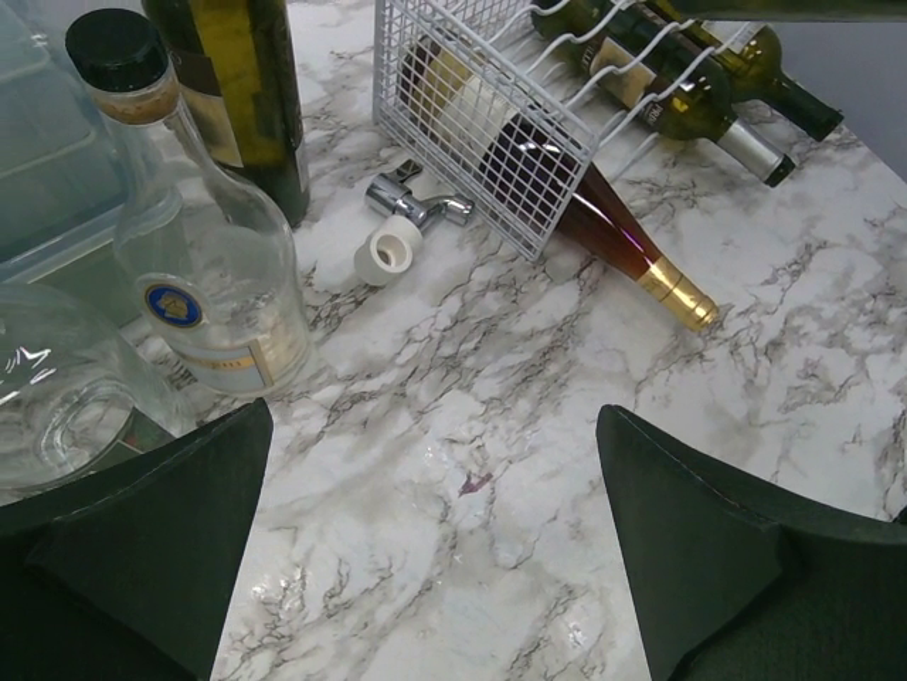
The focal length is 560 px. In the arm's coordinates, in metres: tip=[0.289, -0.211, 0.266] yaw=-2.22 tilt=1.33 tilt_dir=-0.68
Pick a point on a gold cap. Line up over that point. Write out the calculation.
Gold cap: pixel (666, 283)
Going straight down, the gripper lands at: (393, 539)
Offset right in the picture: about 0.200 m
Offset up in the picture: about 0.188 m
Picture right, in the arm's axes = (cos(yaw), sin(yaw)) = (cos(-2.22), sin(-2.22)) = (-0.605, -0.797)
Picture up, in the arm's axes = (-sin(yaw), cos(yaw)) = (0.797, -0.605)
Move = offset right * picture right + offset up * picture up = 0.200 * (-0.605, -0.797) + 0.188 * (0.797, -0.605) = (0.029, -0.273) m
New position = tip + move = (0.289, -0.211) + (0.029, -0.273) = (0.318, -0.484) m
Length of the move = sqrt(0.029^2 + (-0.273)^2) = 0.275 m
Already lined up (within 0.02 m)? 0.275 >= 0.02, so no
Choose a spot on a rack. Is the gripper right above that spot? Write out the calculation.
Rack: pixel (505, 67)
Going straight down, the gripper lands at: (393, 539)
Offset right in the picture: about 0.050 m
Offset up in the picture: about 0.271 m
Picture right, in the arm's axes = (cos(yaw), sin(yaw)) = (cos(-2.22), sin(-2.22)) = (-0.605, -0.797)
Picture up, in the arm's axes = (-sin(yaw), cos(yaw)) = (0.797, -0.605)
Move = offset right * picture right + offset up * picture up = 0.050 * (-0.605, -0.797) + 0.271 * (0.797, -0.605) = (0.186, -0.204) m
New position = tip + move = (0.289, -0.211) + (0.186, -0.204) = (0.475, -0.415) m
Length of the move = sqrt(0.186^2 + (-0.204)^2) = 0.276 m
Lined up (within 0.02 m)? 0.276 >= 0.02, so no
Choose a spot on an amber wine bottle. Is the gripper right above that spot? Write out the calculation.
Amber wine bottle: pixel (502, 142)
Going straight down, the gripper lands at: (393, 539)
Offset right in the picture: about 0.065 m
Offset up in the picture: about 0.285 m
Picture right, in the arm's axes = (cos(yaw), sin(yaw)) = (cos(-2.22), sin(-2.22)) = (-0.605, -0.797)
Picture up, in the arm's axes = (-sin(yaw), cos(yaw)) = (0.797, -0.605)
Move = offset right * picture right + offset up * picture up = 0.065 * (-0.605, -0.797) + 0.285 * (0.797, -0.605) = (0.188, -0.224) m
New position = tip + move = (0.289, -0.211) + (0.188, -0.224) = (0.477, -0.435) m
Length of the move = sqrt(0.188^2 + (-0.224)^2) = 0.292 m
Lined up (within 0.02 m)? 0.292 >= 0.02, so no
